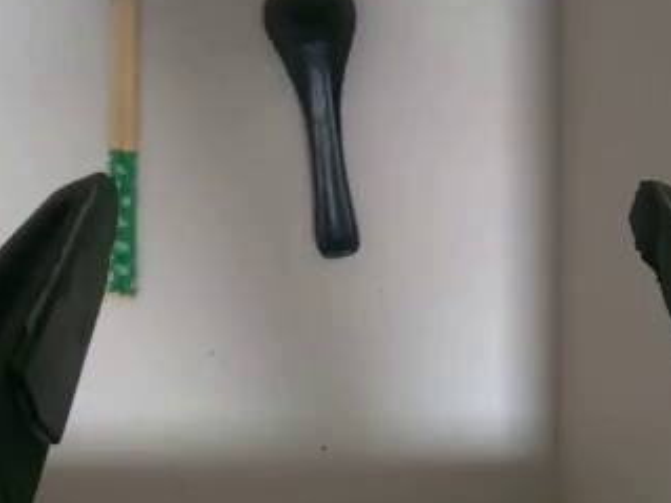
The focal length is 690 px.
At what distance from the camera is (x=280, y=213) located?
0.308m

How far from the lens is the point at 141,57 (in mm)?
305

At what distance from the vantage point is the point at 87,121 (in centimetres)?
31.3

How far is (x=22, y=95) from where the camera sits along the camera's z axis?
12.24 inches

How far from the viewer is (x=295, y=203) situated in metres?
0.307

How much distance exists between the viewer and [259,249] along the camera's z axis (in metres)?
0.310

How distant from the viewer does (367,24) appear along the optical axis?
29.8 cm
